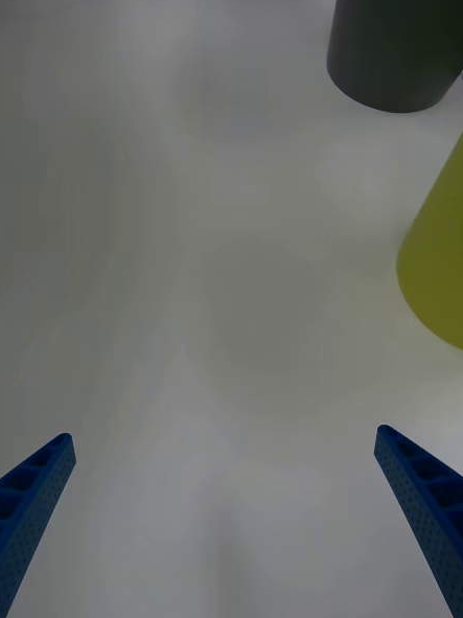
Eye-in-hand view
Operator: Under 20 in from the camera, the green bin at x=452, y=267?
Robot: yes
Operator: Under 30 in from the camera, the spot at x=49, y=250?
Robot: yes
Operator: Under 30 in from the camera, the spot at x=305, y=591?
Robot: yes
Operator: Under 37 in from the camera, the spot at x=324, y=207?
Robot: yes
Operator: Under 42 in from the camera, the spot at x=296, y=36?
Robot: yes
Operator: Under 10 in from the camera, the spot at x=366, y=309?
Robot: no
